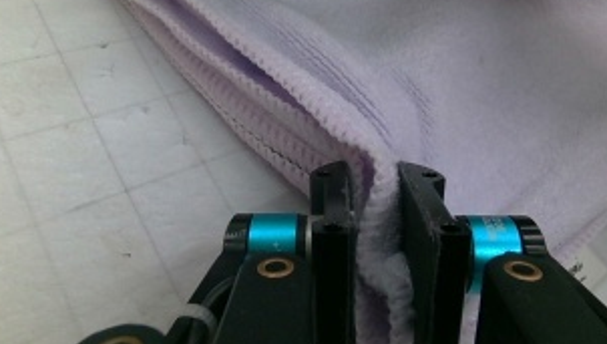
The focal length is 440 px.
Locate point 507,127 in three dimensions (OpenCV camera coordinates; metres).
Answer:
(0.069, -0.015, 0.142)

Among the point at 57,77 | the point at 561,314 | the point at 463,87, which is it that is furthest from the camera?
the point at 463,87

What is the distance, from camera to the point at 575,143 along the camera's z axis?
14.8cm

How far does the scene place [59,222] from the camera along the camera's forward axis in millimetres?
102

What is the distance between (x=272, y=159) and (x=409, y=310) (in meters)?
0.046

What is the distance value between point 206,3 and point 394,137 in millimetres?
56

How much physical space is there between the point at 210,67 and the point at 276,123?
0.076ft

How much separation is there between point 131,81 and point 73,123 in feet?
0.066

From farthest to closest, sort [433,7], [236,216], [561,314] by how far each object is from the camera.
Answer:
[433,7] → [236,216] → [561,314]

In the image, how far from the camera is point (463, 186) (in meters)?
0.119

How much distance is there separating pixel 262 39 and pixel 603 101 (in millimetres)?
143

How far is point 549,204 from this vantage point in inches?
4.94

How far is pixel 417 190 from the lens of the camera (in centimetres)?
8.4

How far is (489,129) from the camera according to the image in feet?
0.455

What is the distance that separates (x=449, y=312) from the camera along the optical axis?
7.3 cm

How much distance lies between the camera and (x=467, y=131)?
0.439ft

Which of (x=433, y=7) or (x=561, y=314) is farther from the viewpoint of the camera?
(x=433, y=7)

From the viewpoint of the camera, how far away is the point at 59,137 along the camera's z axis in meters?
0.112

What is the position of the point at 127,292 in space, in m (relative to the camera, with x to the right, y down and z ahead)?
(-0.038, 0.026, 0.097)

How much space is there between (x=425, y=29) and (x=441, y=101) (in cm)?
3.8

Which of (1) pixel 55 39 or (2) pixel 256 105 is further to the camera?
(1) pixel 55 39

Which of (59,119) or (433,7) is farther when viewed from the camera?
(433,7)

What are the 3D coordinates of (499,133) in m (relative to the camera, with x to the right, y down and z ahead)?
(0.064, -0.013, 0.139)
